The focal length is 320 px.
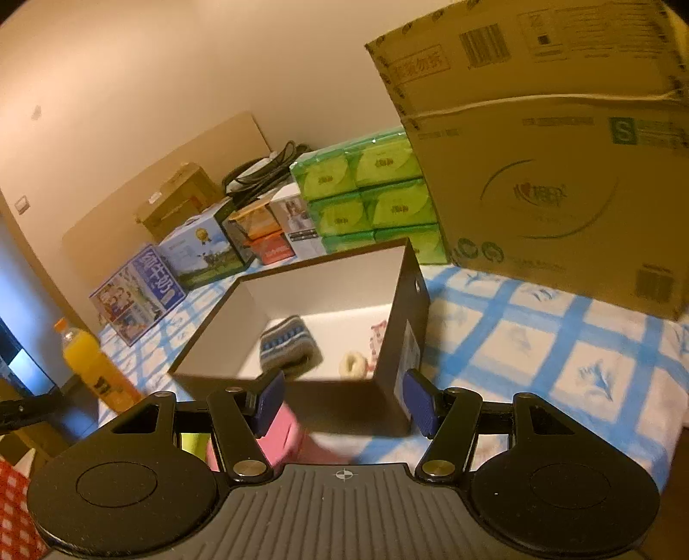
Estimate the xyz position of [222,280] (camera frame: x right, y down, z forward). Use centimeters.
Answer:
(-38.4, -5.2, 97.3)

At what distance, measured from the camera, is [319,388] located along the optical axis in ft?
0.999

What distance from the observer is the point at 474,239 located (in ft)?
1.552

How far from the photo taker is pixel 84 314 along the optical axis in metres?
1.413

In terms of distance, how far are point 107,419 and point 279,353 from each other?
1.805 feet

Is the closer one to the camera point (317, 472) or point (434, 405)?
point (317, 472)

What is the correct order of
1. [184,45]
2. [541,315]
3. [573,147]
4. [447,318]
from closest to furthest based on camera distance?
[573,147], [541,315], [447,318], [184,45]

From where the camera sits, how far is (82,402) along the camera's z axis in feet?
6.610

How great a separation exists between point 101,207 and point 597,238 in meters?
1.943

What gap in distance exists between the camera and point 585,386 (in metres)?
0.272

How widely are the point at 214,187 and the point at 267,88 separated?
60.9 centimetres

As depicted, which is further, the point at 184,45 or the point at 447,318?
the point at 184,45

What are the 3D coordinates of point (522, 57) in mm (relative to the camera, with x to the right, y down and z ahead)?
(182, -242, 220)

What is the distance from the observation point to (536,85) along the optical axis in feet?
0.764

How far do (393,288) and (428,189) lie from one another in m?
0.171

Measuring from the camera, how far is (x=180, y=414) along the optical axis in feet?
0.283

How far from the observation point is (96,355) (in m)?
0.515

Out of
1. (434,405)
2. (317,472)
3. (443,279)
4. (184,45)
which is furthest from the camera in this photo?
(184,45)

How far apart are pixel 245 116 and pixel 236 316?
162.9cm

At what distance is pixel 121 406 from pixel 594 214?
878mm

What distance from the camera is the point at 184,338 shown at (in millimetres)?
771

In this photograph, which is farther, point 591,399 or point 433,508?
point 591,399

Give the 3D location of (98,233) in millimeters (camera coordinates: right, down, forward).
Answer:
(-1317, -340, 1340)
